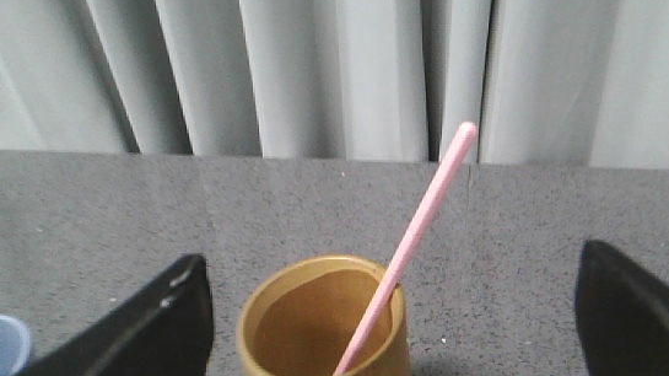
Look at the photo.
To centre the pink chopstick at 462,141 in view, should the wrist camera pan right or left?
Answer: right
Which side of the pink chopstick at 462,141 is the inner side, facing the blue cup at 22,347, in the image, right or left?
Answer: left
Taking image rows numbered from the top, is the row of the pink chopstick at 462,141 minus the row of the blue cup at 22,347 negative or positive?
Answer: negative
